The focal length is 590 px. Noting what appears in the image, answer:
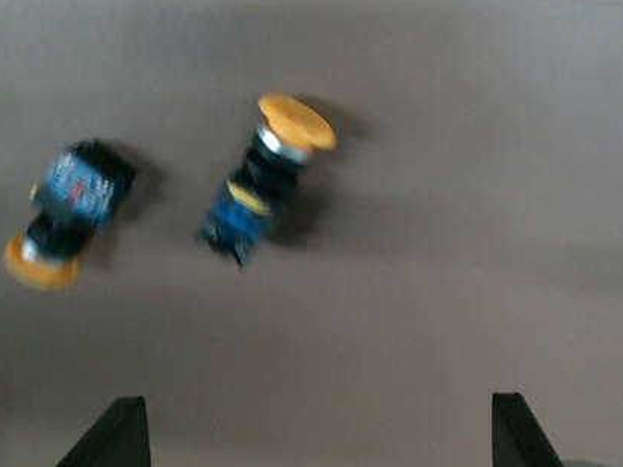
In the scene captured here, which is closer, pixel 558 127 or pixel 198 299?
pixel 558 127

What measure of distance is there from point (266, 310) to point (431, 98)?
0.497 feet

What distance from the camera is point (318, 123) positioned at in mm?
279

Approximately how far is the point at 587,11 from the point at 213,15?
0.177 metres

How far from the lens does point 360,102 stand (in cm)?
28.6

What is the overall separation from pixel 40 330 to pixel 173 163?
0.151m

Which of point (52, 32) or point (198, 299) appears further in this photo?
point (198, 299)

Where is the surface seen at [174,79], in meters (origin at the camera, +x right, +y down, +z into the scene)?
(-0.071, -0.080, 0.305)

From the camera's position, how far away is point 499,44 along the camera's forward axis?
0.260 m

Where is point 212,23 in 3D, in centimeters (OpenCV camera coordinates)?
(-4.9, -10.5, 28.9)

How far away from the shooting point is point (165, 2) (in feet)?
0.953

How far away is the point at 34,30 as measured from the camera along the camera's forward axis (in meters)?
0.313

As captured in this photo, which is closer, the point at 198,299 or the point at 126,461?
the point at 126,461

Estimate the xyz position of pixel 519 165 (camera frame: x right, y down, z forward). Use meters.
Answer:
(0.102, -0.033, 0.278)

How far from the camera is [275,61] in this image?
0.946 feet

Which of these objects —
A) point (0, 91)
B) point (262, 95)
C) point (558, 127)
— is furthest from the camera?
point (0, 91)

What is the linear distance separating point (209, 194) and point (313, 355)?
0.110 metres

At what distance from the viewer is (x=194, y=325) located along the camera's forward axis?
35.7 cm

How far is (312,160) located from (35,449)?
0.952 ft

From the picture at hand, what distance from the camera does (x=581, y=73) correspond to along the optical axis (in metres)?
0.255

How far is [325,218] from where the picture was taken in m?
0.313

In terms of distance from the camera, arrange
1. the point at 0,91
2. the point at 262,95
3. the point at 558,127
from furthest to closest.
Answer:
the point at 0,91
the point at 262,95
the point at 558,127

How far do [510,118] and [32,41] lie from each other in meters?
0.252
